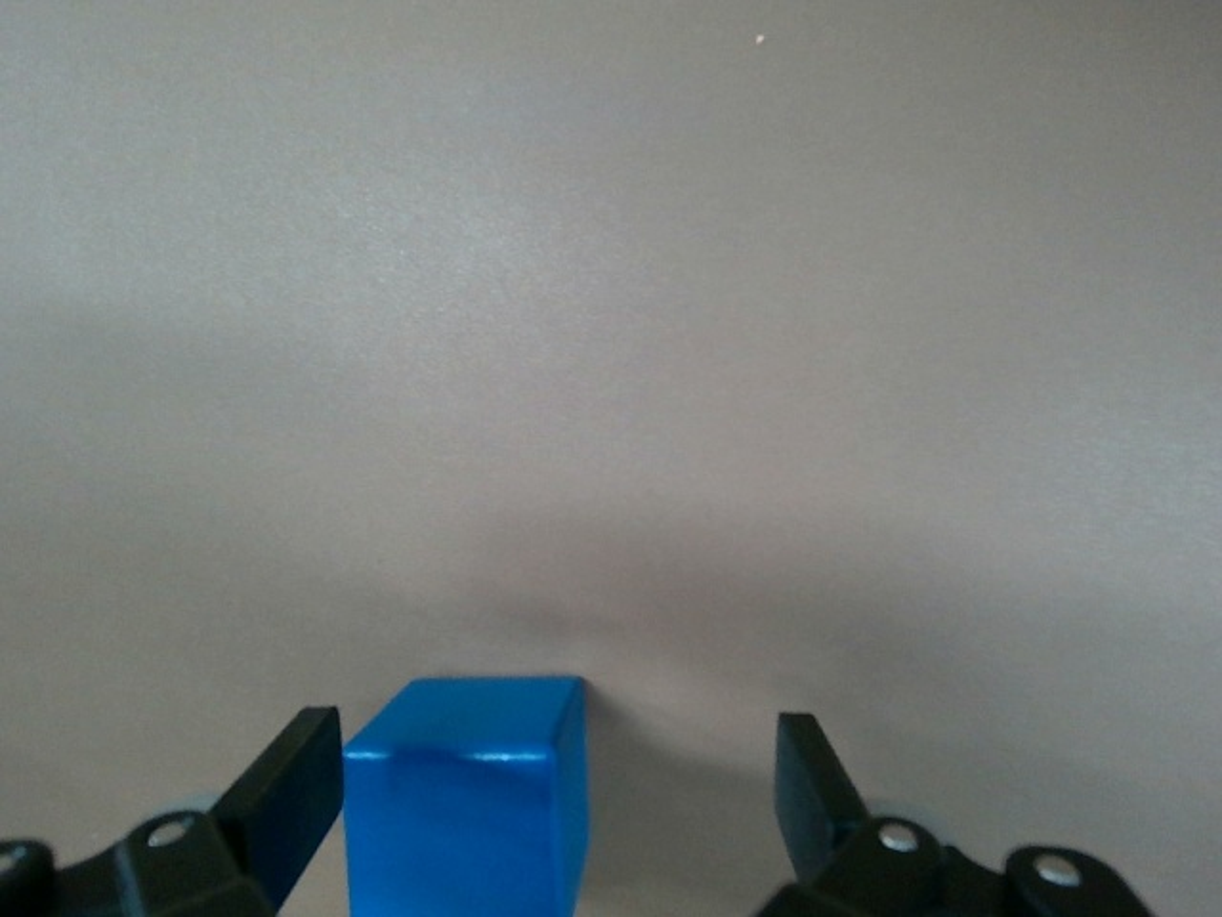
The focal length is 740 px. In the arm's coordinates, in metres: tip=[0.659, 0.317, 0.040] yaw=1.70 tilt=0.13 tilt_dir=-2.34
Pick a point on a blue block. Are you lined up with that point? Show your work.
Blue block: at (464, 778)
Spot straight below the gripper: (572, 716)
Offset right in the picture ≈ -0.021 m
Offset up in the picture ≈ -0.007 m
Picture right, in the arm's axes = (cos(yaw), sin(yaw)) = (cos(1.70), sin(1.70)) = (-0.129, 0.992)
Picture up, in the arm's axes = (-sin(yaw), cos(yaw)) = (-0.992, -0.129)
Move = offset right × picture right + offset up × picture up = -0.021 × (-0.129, 0.992) + (-0.007) × (-0.992, -0.129) = (0.010, -0.020) m
New position = tip + move = (0.659, 0.317) + (0.010, -0.020) = (0.669, 0.297) m
Distance to move = √(0.010² + (-0.020)²) = 0.022 m
Lined up (within 0.02 m)? 0.022 ≥ 0.02, so no
